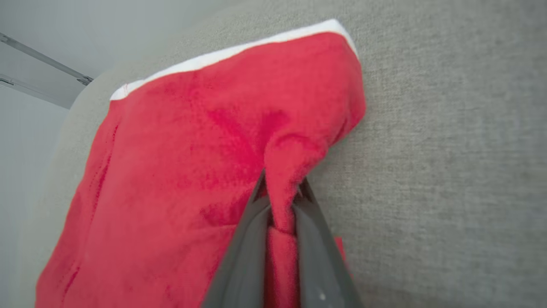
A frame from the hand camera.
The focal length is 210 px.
Distance from camera to pixel (407, 104): does it exceed 20 cm?

Nope

Looking at this photo, what's the depth of pixel (58, 170), in centimeters? No need to be exact.

31

Which object has the greater depth, pixel (57, 125) or pixel (426, 219)?

pixel (57, 125)

What is the distance between the camera and pixel (386, 149), in centimeters? No need to be exact.

10

depth from camera for pixel (458, 128)
[centimeters] No need to be exact.

9

